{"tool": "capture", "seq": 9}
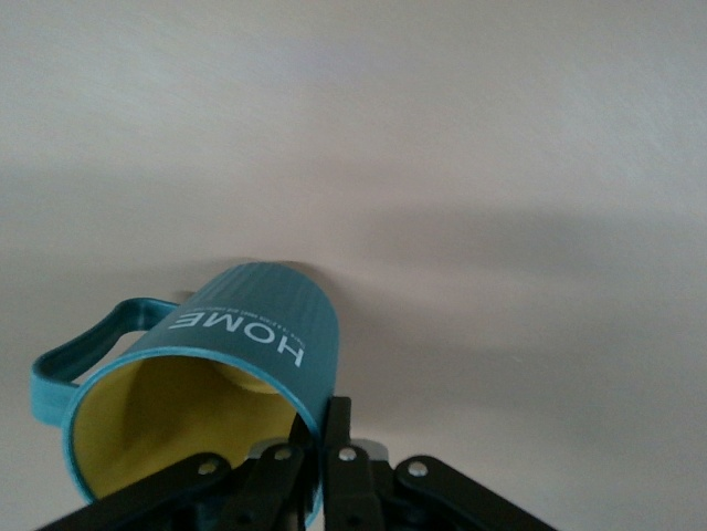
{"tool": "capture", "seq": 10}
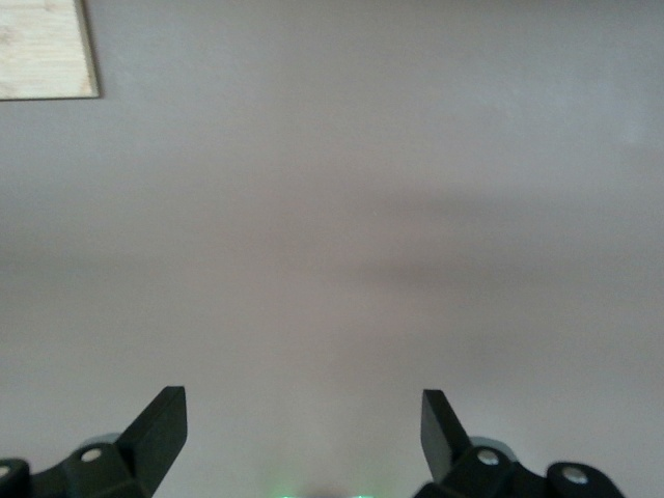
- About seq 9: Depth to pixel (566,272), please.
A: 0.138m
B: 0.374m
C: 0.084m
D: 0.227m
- D
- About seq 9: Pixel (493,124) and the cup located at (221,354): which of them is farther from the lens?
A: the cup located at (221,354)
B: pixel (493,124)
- B
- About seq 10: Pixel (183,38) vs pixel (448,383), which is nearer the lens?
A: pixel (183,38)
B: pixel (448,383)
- A
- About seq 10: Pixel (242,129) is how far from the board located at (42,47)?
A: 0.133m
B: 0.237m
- B
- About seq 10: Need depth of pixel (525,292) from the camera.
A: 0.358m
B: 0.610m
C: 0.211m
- B
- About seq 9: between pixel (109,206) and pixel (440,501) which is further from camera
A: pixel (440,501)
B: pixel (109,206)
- B
